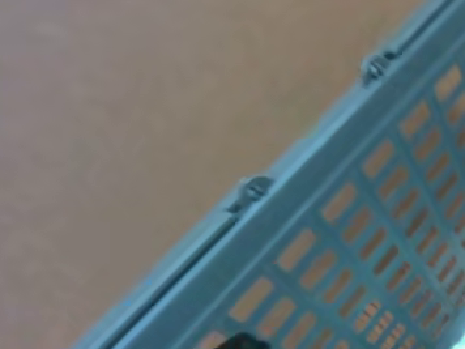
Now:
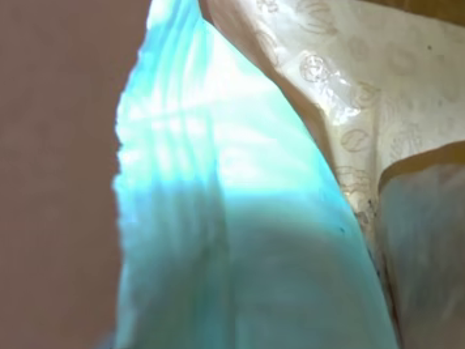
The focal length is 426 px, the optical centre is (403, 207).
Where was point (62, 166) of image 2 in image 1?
[206, 26]
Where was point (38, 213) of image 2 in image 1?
[187, 77]
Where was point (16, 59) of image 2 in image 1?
out of view
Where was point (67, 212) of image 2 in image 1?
[213, 81]
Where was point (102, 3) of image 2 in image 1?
out of view
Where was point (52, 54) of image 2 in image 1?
out of view
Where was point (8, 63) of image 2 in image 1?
out of view
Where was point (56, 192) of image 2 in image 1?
[203, 56]
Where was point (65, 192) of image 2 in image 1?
[211, 58]
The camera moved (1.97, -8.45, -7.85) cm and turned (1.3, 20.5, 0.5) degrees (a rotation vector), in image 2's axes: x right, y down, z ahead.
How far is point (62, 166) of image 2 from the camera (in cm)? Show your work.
In image 1: (206, 26)
Lens distortion: too large to triangulate
Estimated depth ≈ 29.9 cm
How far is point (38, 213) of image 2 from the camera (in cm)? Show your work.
In image 1: (187, 77)
Lens distortion: too large to triangulate
Estimated depth ≈ 29.7 cm
